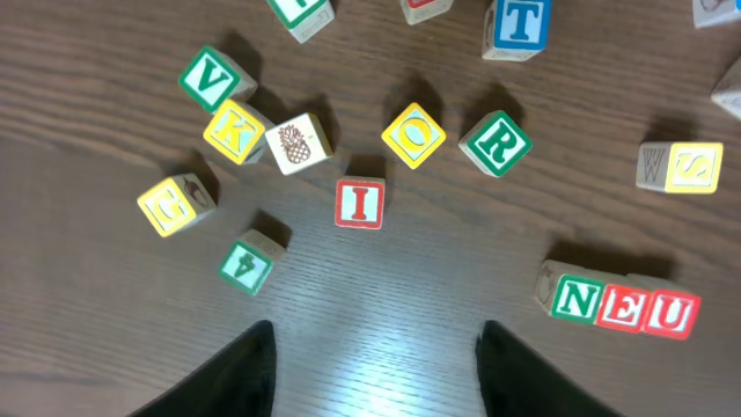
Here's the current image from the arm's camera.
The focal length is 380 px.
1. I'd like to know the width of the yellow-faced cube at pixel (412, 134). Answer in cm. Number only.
2.9
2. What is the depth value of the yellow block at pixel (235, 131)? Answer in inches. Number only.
9.2
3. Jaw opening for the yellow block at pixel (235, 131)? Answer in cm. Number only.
3.0
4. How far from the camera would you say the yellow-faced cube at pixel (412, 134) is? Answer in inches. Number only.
9.0
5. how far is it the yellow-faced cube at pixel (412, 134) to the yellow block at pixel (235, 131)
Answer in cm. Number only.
11.0
